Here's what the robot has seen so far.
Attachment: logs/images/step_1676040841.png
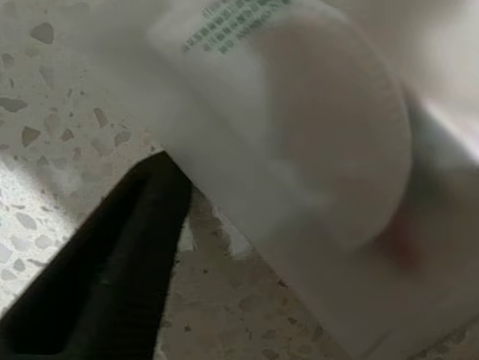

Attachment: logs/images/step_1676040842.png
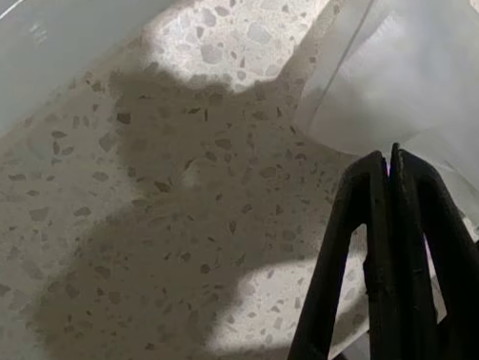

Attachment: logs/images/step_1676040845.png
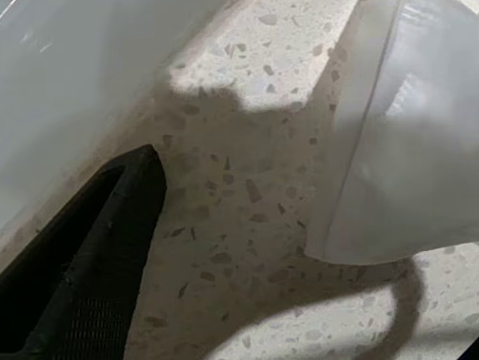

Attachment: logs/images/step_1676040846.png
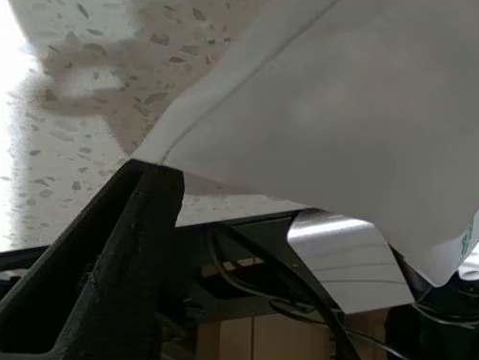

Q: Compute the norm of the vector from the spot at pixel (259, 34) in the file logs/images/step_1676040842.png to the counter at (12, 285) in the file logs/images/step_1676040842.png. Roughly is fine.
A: About 0.10 metres
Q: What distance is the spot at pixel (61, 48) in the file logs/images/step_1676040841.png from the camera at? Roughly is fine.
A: About 0.12 metres
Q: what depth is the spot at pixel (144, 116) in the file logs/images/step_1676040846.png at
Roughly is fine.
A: About 0.13 metres
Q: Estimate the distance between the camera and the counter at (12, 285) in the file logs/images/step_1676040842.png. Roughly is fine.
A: About 0.19 metres
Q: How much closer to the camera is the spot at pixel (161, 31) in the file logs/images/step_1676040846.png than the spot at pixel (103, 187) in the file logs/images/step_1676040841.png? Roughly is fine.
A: 0.02 metres
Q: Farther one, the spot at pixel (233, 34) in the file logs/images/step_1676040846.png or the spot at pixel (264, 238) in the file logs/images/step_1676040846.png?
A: The spot at pixel (264, 238) in the file logs/images/step_1676040846.png
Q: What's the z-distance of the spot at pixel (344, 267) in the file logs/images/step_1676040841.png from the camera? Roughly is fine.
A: About 0.14 metres
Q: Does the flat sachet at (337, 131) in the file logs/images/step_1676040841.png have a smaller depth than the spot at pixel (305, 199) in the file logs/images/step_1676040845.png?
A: Yes
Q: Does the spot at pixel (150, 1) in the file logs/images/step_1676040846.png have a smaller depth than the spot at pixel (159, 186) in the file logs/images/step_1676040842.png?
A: Yes
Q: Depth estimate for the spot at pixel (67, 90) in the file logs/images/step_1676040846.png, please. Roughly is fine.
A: About 0.13 metres
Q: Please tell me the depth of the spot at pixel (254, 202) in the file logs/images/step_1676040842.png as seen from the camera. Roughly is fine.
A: About 0.19 metres
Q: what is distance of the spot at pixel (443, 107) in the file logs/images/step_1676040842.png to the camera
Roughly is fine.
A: About 0.17 metres
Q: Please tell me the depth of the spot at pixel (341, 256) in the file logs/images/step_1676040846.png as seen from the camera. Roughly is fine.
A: About 0.33 metres
